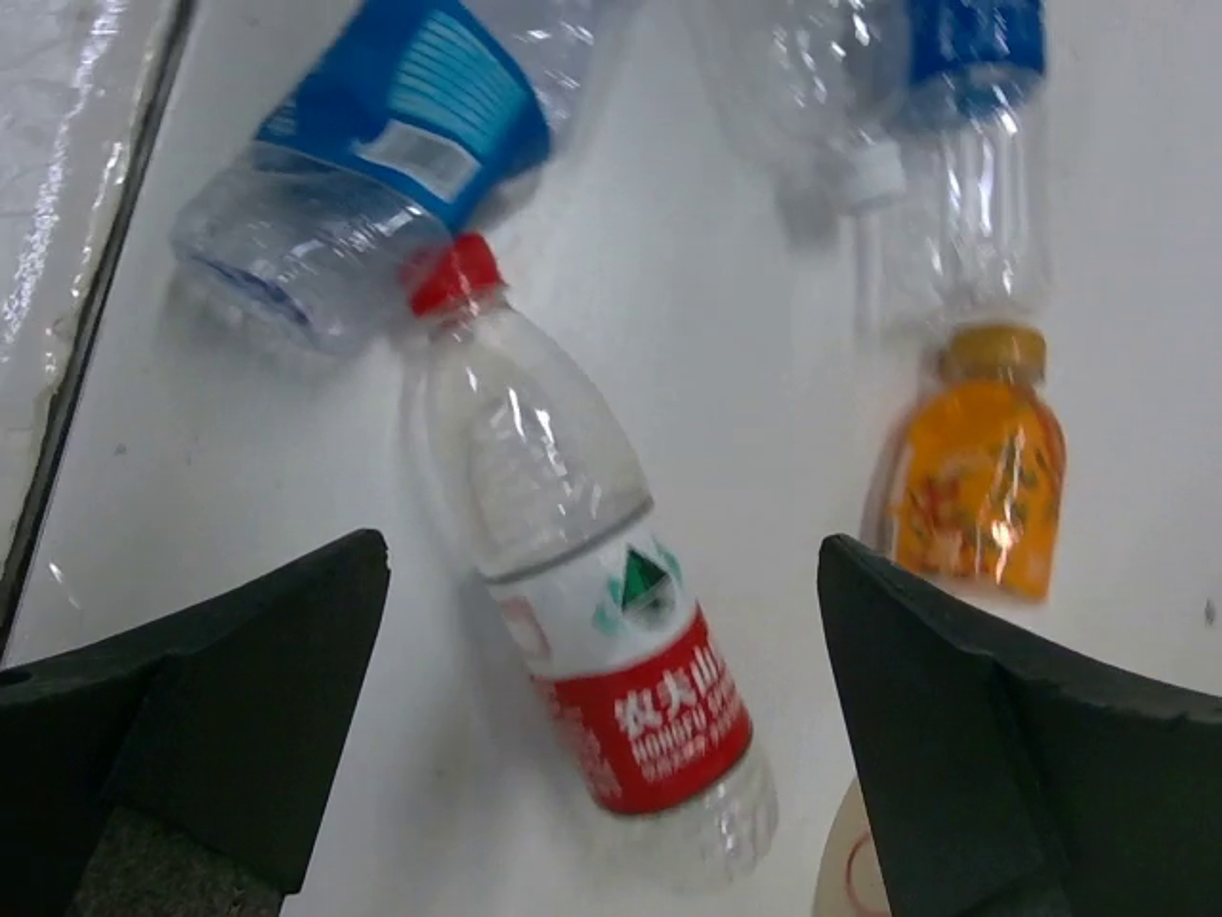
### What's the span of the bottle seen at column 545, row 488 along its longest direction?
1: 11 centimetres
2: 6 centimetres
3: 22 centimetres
3: 22 centimetres

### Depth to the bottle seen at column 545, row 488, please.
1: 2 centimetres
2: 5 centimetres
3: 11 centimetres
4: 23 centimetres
4: 23 centimetres

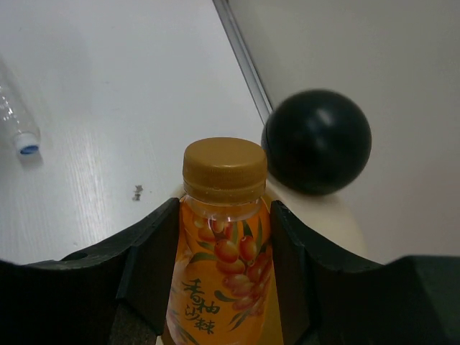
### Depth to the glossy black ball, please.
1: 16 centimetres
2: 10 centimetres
1: 16 centimetres

